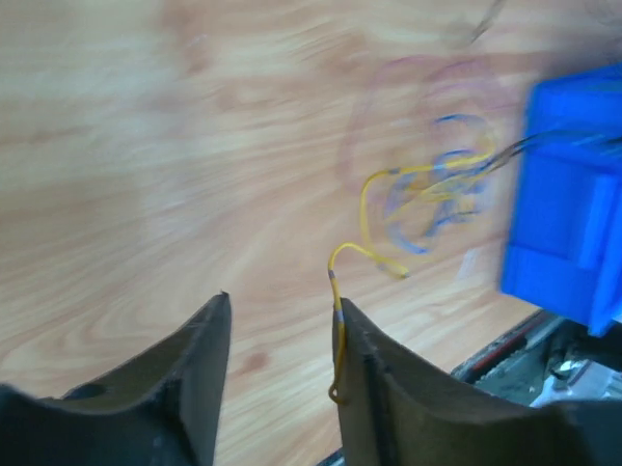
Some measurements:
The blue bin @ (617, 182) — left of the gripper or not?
no

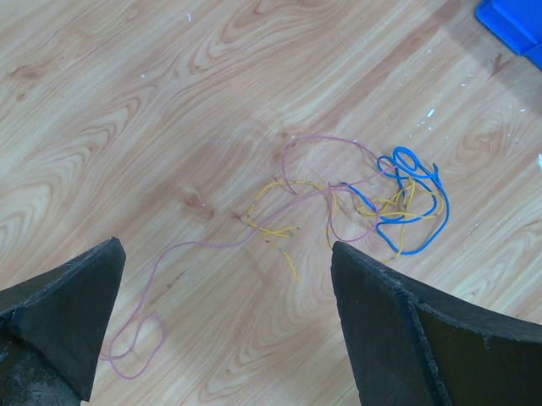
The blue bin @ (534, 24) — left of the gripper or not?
no

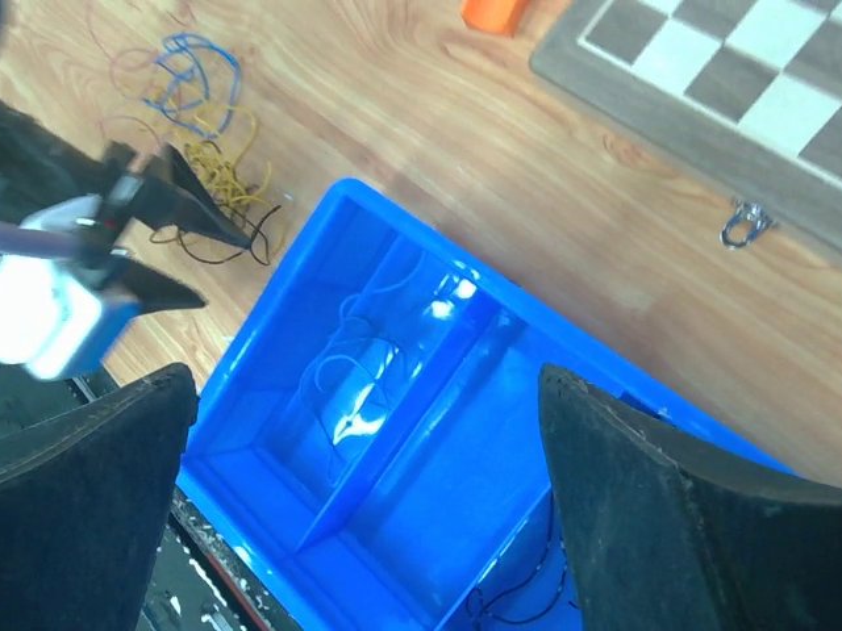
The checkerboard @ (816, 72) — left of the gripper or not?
no

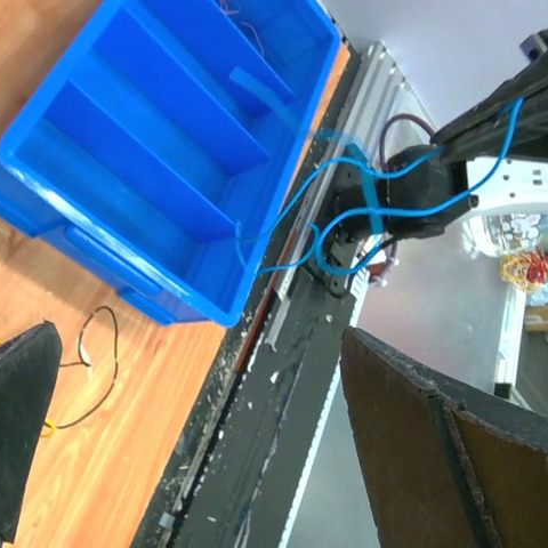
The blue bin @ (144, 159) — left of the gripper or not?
yes

